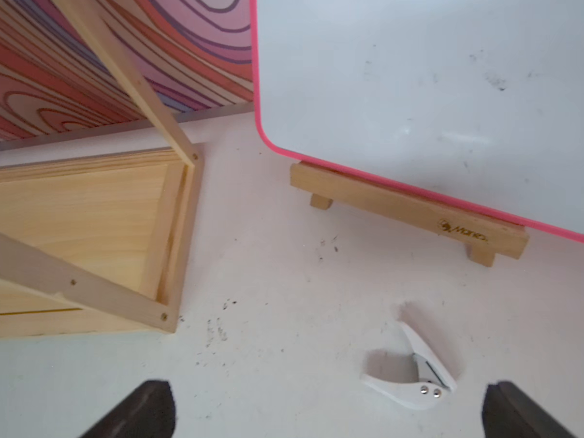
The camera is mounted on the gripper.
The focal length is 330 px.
**Question:** What is the distance between the camera and the surface at (107, 33)? Reply in plain English.
**Answer:** That's 10.3 in.

**Question:** At which pixel can you see a pink-rimmed whiteboard, and how far away, in inches? Write 'skip' for anything that's not in the picture.
**Answer:** (513, 78), 7.4 in

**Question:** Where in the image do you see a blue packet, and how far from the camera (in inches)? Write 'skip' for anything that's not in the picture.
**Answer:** skip

**Question:** The surface at (526, 163) is how far from the camera? Reply in plain English.
**Answer:** The camera is 8.1 in from the surface at (526, 163).

